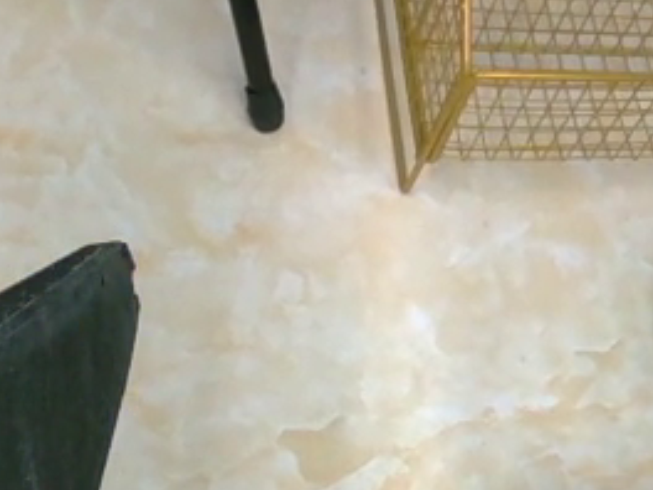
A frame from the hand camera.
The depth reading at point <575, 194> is 56.7 centimetres.
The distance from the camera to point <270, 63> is 52.5 centimetres.
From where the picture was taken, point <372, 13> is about 59.7 centimetres away.
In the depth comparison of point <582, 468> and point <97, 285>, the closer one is point <97, 285>.
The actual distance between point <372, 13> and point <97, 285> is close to 48.2 centimetres.
